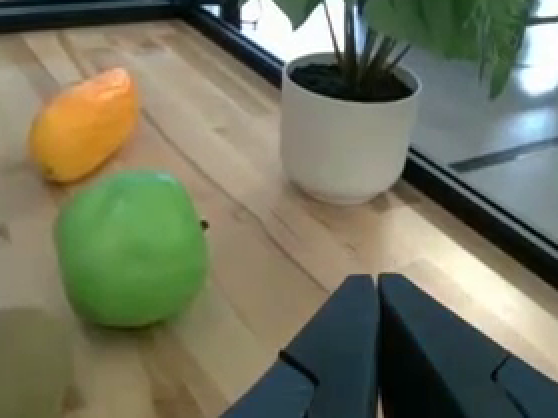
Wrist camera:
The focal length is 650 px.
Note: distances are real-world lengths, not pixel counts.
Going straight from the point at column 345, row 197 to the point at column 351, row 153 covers 37 mm.
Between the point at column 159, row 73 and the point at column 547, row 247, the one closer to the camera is the point at column 547, row 247.
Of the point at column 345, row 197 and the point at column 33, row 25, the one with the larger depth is the point at column 33, row 25.
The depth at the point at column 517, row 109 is 2860 mm.
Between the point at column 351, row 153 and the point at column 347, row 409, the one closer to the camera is the point at column 347, row 409.
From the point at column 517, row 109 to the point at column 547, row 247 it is 2665 mm.
